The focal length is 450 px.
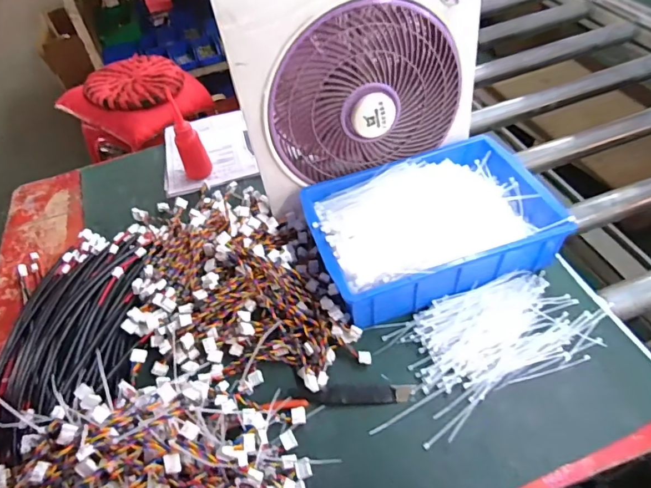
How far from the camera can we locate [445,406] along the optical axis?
1.629 feet

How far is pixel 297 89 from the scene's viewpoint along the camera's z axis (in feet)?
1.82

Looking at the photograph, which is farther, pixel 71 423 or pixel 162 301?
pixel 162 301

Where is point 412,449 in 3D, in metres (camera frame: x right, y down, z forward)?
(0.091, 0.216, 0.472)

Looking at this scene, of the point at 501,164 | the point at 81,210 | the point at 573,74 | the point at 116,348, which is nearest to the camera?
the point at 116,348

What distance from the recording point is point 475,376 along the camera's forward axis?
0.51 m

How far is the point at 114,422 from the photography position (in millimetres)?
440

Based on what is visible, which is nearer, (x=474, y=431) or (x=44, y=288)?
(x=474, y=431)

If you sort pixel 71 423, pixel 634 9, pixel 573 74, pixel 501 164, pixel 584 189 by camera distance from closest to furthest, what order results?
1. pixel 71 423
2. pixel 501 164
3. pixel 634 9
4. pixel 584 189
5. pixel 573 74

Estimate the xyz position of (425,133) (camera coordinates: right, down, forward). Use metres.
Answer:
(0.140, -0.155, 0.633)

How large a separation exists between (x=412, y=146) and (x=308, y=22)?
22.4 cm

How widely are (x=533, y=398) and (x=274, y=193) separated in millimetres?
415

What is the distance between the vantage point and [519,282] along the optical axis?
57.8 centimetres

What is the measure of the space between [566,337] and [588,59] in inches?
69.88

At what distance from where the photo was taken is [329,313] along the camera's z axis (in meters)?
0.55

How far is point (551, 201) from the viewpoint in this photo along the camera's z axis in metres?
0.57

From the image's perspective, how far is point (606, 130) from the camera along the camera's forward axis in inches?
33.36

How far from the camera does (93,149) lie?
1508 millimetres

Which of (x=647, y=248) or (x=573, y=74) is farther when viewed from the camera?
(x=573, y=74)

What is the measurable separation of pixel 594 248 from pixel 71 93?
149.8 centimetres

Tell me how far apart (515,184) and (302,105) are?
0.30m

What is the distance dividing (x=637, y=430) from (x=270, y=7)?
1.932ft

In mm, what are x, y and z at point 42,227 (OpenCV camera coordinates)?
(-489, -28, 757)
